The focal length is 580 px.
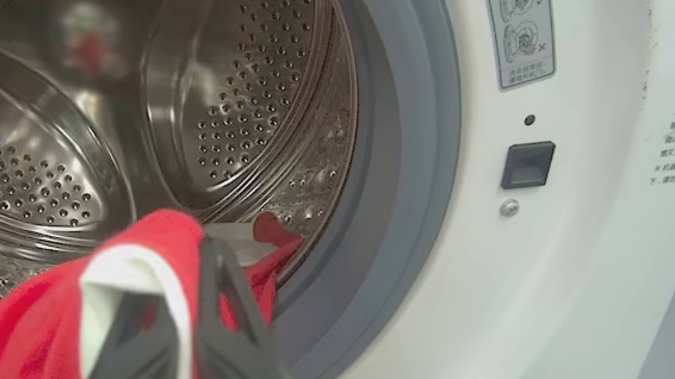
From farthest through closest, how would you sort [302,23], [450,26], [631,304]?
[302,23] > [631,304] > [450,26]

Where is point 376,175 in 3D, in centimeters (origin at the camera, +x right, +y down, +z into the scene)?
(1.7, -0.6, 28.3)

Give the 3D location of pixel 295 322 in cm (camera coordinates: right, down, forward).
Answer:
(-2.3, 7.5, 32.5)

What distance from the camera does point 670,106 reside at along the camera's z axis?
0.279 meters

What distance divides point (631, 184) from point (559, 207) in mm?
30

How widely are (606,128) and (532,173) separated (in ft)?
0.113

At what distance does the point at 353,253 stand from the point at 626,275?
0.133 meters

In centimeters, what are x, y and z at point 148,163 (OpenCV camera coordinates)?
(-19.7, -2.7, 58.8)

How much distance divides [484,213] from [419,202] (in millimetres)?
38

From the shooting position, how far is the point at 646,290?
33.4 centimetres

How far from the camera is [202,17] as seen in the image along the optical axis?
52.8 centimetres

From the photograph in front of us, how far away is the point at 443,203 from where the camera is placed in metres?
0.282

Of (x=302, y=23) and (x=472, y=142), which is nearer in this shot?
(x=472, y=142)

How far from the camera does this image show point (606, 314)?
13.08 inches

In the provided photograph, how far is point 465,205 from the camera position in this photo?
11.46 inches

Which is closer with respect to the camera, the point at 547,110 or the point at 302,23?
the point at 547,110

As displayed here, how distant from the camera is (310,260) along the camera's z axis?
336mm

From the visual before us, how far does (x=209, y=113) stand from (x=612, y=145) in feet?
1.243

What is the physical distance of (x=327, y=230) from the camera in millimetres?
329

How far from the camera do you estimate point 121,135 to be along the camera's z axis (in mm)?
568

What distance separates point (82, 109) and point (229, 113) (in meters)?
0.150

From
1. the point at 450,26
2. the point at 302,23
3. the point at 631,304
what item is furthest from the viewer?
the point at 302,23

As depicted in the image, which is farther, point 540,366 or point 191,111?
point 191,111
